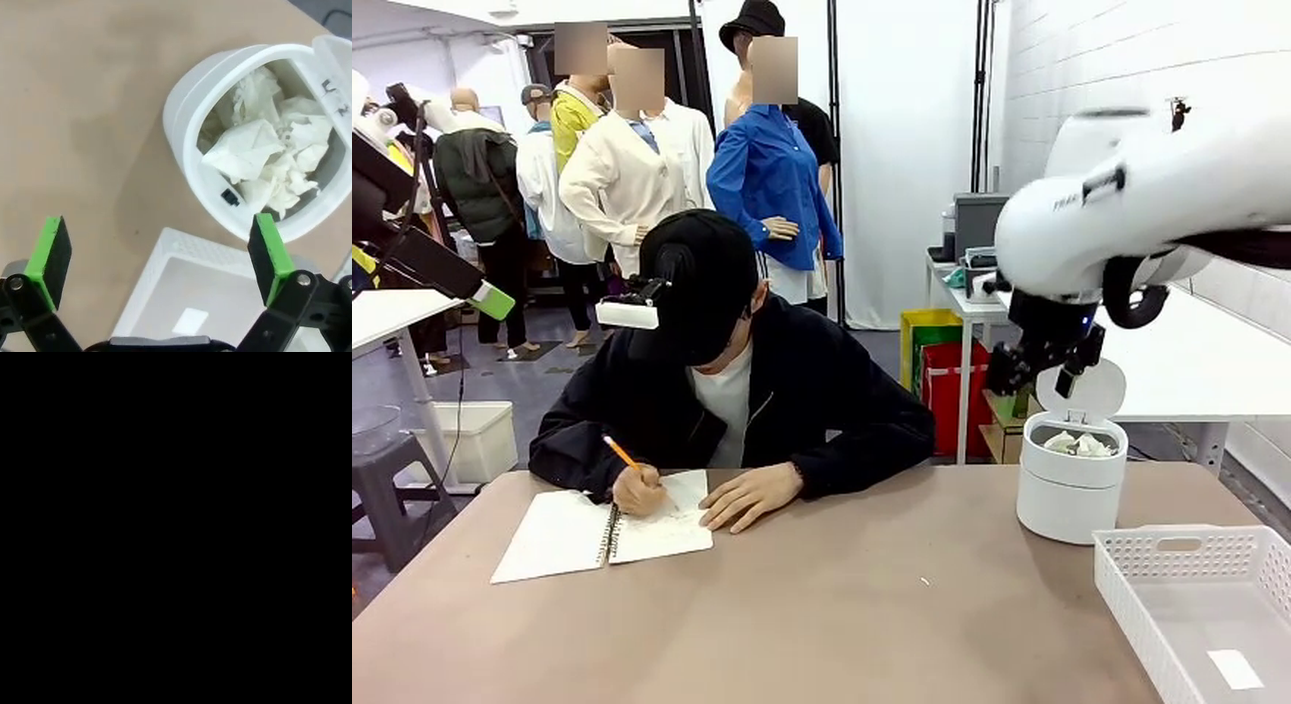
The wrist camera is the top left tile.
[request] Measure the width of the paper located at [272, 150] from the image. Report lengths in meters. Digits only.
[reply] 0.047
[request] What is the Euclidean distance between the small round bin located at [196, 167] and the paper located at [272, 150]? Report lengths in meters. Digits only.
[reply] 0.060
